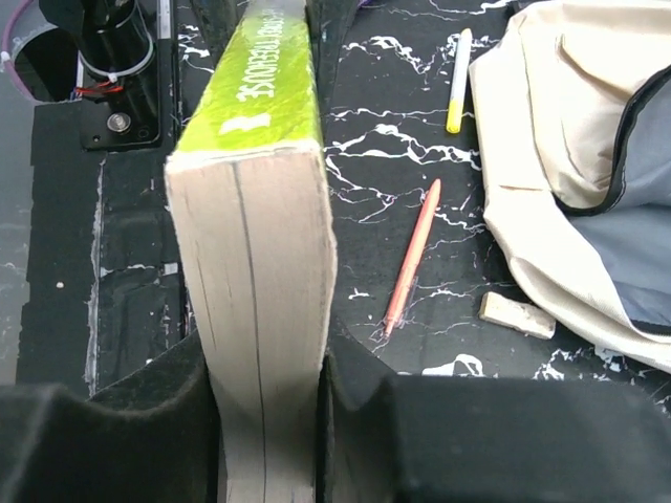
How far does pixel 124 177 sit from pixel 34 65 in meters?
0.159

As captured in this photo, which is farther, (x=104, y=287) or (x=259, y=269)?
(x=104, y=287)

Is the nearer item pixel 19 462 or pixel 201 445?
pixel 19 462

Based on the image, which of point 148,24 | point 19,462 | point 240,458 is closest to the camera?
point 19,462

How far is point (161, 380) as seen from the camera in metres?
0.078

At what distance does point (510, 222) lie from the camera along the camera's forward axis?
364mm

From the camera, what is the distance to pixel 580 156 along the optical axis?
390 mm

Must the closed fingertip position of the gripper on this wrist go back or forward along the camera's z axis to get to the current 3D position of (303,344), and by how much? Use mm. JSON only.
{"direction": "back", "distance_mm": 65}

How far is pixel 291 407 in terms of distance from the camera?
0.298ft

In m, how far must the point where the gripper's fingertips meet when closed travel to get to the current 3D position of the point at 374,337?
0.212

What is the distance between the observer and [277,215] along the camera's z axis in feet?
0.228

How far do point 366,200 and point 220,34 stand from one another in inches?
10.42

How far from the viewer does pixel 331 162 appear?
40.2 cm

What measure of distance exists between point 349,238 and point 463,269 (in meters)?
0.096

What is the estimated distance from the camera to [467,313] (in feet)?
1.197

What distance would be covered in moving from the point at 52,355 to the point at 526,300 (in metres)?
0.365

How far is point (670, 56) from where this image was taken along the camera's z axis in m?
0.429

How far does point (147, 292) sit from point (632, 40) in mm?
483

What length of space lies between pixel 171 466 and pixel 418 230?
1.083 ft

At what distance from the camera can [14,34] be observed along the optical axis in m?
0.419

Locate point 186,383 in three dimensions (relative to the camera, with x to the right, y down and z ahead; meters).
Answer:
(-0.026, 0.023, 0.077)

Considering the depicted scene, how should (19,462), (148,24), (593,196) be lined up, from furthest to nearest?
(148,24) > (593,196) > (19,462)

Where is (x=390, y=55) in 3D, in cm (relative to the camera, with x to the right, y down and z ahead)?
(5.4, -19.4, 45.6)

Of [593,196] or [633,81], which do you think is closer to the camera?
[593,196]

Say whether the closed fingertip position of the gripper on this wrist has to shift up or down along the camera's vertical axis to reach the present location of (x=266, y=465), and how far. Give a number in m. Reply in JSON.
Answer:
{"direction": "down", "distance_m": 0.029}

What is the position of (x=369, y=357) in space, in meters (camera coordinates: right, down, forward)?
(0.007, 0.022, 0.094)

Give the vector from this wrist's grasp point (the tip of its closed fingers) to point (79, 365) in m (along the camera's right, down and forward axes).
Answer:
(-0.167, 0.064, 0.166)
